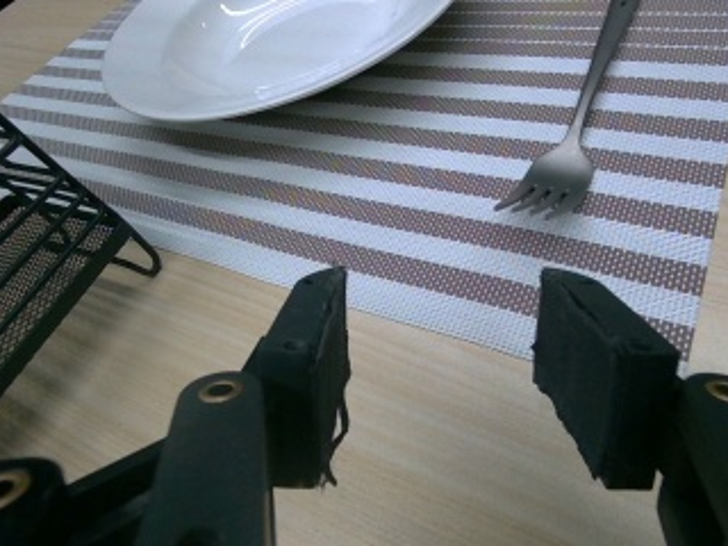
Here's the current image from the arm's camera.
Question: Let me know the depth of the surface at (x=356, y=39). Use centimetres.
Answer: 27.2

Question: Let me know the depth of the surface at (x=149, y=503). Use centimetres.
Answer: 5.2

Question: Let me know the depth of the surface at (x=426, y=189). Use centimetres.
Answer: 20.0

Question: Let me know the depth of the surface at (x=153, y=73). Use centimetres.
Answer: 26.9

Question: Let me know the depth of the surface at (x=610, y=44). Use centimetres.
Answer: 21.1

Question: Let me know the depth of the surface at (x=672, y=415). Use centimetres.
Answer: 6.6

